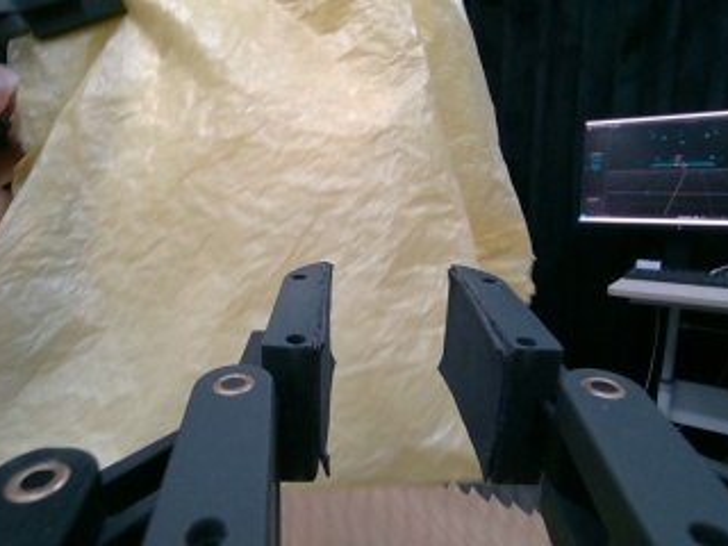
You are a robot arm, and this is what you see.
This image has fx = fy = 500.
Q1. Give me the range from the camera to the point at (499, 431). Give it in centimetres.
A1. Roughly 7.8 cm.

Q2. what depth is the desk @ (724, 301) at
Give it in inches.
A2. Roughly 49.6 in.

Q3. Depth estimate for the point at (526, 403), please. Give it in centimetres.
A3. Roughly 7.7 cm.

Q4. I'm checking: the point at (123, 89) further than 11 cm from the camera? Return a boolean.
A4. True

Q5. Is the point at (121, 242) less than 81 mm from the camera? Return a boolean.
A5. False

